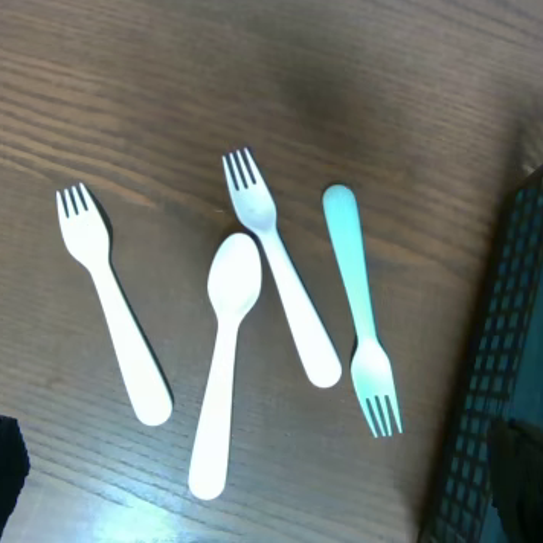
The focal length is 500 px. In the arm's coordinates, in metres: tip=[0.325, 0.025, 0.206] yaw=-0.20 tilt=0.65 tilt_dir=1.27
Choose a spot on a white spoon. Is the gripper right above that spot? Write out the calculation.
White spoon: pixel (235, 270)
Where the gripper would land: (219, 389)
Error right in the picture: about 0.009 m
Error up in the picture: about 0.072 m
Picture right, in the arm's axes = (cos(yaw), sin(yaw)) = (cos(-0.20), sin(-0.20)) = (0.980, -0.199)
Picture up, in the arm's axes = (-sin(yaw), cos(yaw)) = (0.199, 0.980)
Move = error right * picture right + error up * picture up = 0.009 * (0.980, -0.199) + 0.072 * (0.199, 0.980) = (0.023, 0.069) m
Target = tip + move = (0.325, 0.025) + (0.023, 0.069) = (0.348, 0.094) m
Distance to move = sqrt(0.023^2 + 0.069^2) = 0.073 m
Lined up (within 0.02 m)? 0.073 >= 0.02, so no
